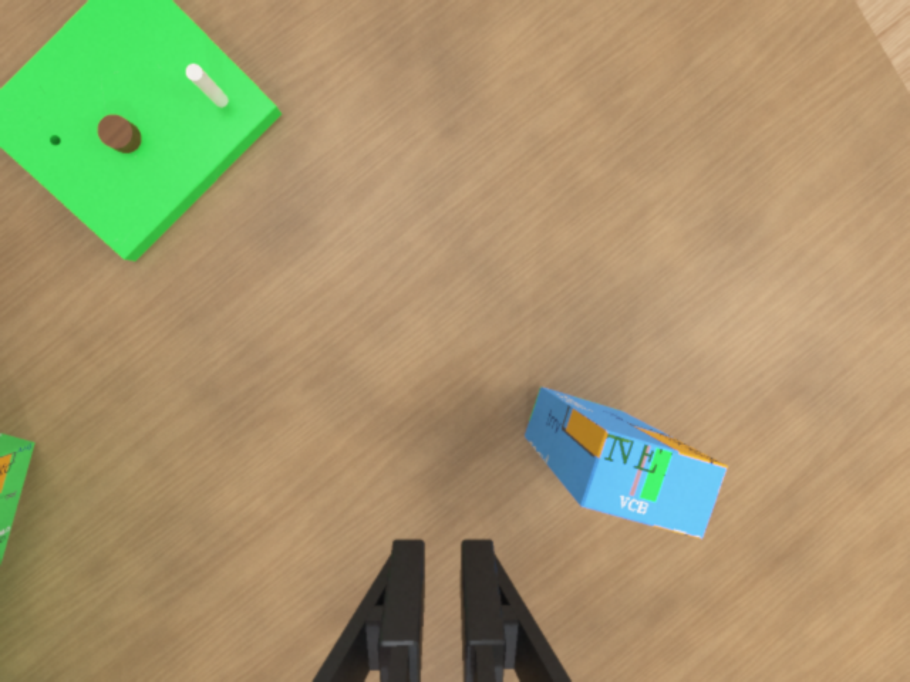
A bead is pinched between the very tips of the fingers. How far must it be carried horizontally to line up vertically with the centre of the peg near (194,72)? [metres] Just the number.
0.19
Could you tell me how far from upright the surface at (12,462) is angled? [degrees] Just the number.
0
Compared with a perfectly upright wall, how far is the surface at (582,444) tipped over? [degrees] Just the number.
0
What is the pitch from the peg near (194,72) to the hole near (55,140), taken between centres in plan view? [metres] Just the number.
0.08
